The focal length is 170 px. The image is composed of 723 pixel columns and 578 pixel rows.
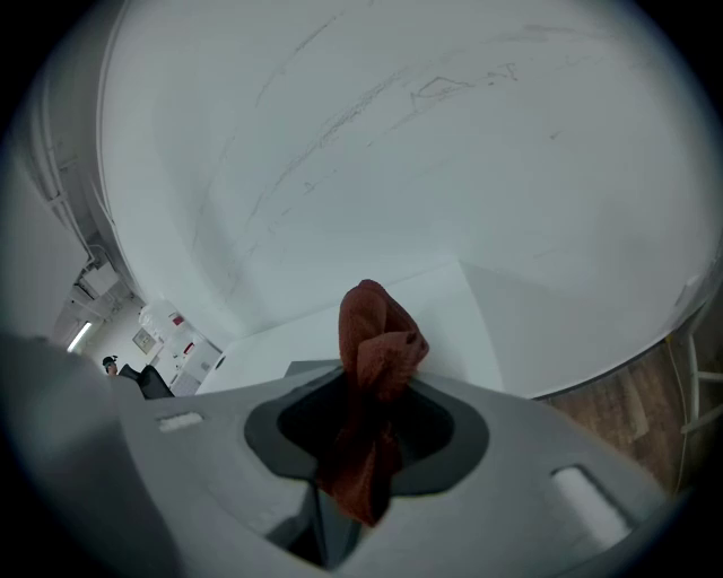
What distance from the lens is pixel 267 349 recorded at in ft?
1.151

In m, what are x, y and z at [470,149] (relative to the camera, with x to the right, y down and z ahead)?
(0.108, -0.139, 0.127)

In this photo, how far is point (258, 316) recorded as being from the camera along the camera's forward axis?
44.9cm

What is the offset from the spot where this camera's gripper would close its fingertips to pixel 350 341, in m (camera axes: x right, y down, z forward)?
(-0.001, -0.018, 0.001)

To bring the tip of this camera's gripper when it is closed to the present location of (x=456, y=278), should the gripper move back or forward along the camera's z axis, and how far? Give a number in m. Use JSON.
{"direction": "forward", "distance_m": 0.077}

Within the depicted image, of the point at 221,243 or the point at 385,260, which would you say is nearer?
the point at 385,260

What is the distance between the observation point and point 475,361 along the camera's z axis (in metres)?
0.107

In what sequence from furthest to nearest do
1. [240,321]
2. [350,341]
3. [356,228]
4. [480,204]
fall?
[240,321] > [356,228] > [480,204] > [350,341]

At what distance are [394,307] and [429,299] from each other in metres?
0.081

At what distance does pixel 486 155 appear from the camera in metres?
0.125

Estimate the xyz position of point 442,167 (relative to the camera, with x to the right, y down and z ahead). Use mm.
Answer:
(83, -125, 148)

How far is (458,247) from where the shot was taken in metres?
0.194

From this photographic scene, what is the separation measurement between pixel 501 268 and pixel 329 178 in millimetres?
247

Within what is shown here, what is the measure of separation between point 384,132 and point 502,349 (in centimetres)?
23.0

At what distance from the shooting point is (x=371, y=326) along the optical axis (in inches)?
4.39

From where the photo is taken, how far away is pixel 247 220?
0.254m

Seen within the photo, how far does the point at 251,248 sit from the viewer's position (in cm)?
29.3

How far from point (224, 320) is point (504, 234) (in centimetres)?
87.3

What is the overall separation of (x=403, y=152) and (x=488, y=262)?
16.7 cm

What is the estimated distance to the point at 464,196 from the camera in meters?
0.158

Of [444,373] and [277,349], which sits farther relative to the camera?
[277,349]

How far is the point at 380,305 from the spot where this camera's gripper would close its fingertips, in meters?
0.046

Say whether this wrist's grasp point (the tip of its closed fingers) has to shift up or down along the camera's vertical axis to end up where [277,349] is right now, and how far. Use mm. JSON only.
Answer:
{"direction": "down", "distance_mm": 75}

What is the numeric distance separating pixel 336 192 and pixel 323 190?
1.7 cm

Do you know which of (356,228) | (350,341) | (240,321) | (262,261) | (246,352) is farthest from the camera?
(240,321)

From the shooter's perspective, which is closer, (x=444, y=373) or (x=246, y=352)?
(x=444, y=373)

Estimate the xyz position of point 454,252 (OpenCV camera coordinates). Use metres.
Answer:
(0.116, -0.044, 0.198)
